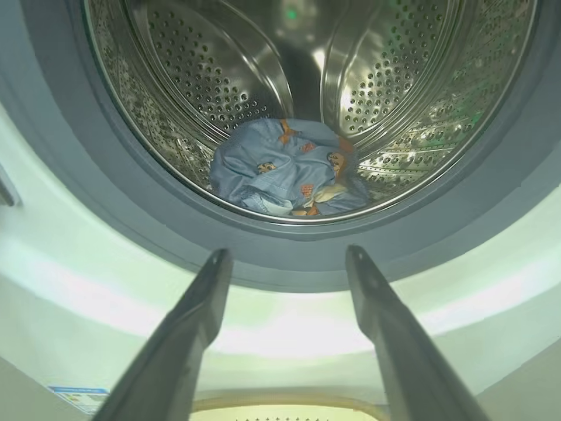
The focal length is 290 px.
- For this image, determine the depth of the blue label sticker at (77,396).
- 0.322 m
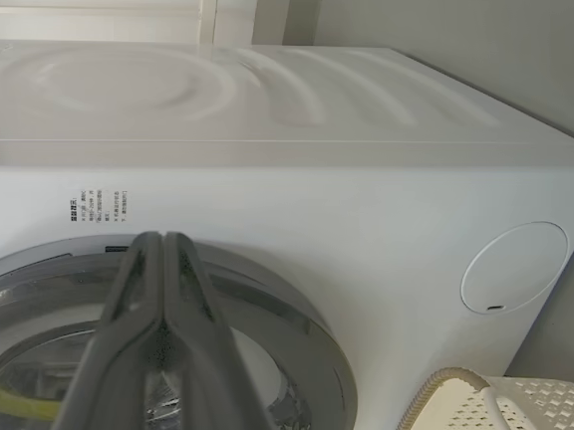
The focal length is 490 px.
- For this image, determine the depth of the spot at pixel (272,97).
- 0.518 m
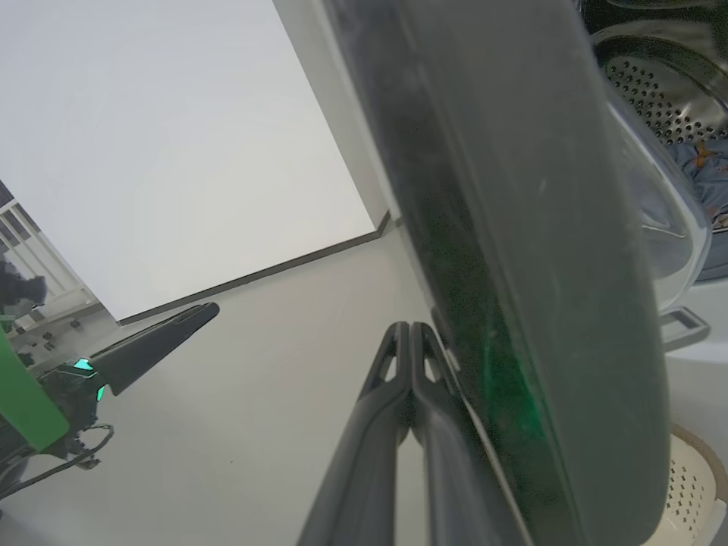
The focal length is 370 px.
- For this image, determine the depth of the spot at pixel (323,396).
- 0.853 m
